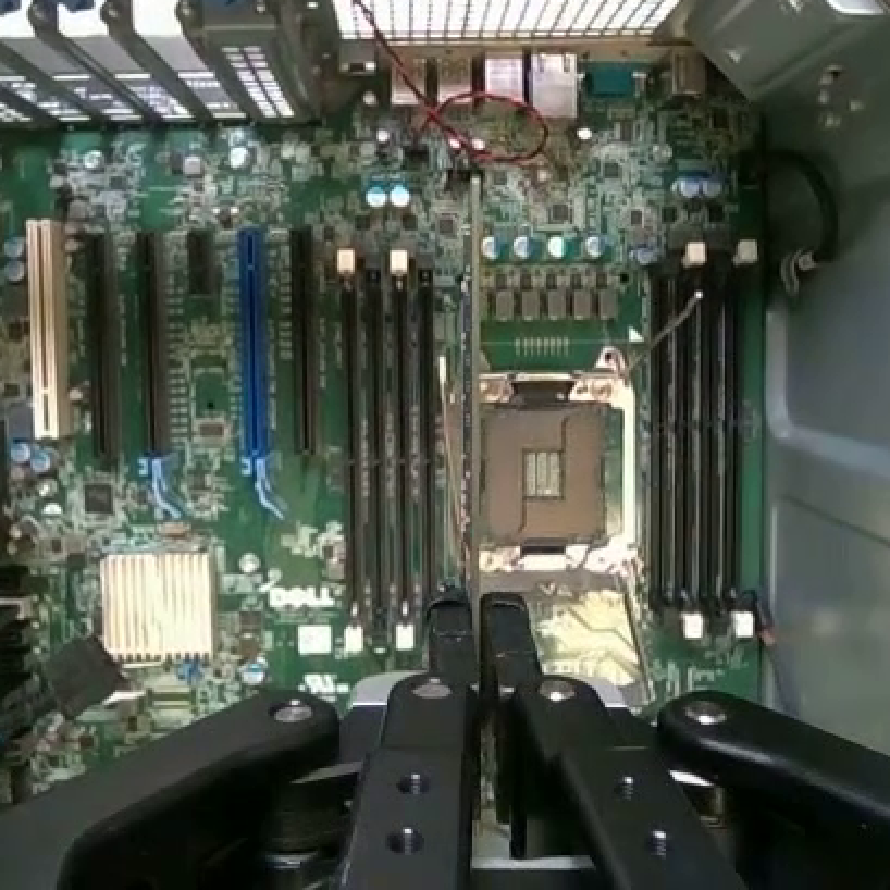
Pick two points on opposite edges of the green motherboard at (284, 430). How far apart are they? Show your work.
Actual size: about 30.8 cm
Endpoints: (8, 460), (761, 380)
Apparent size = sqrt((761 - 8)^2 + (460 - 380)^2) = 757 px
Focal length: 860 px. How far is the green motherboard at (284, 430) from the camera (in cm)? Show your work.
Depth = focal length * actual size / apparent size = 860 * 30.8 / 757 = 35.0 cm
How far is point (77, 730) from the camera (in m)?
0.356
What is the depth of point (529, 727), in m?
0.103
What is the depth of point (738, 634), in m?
0.338
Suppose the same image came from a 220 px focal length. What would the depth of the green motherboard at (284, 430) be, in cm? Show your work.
Depth = focal length * actual size / apparent size = 220 * 30.8 / 757 = 9.0 cm
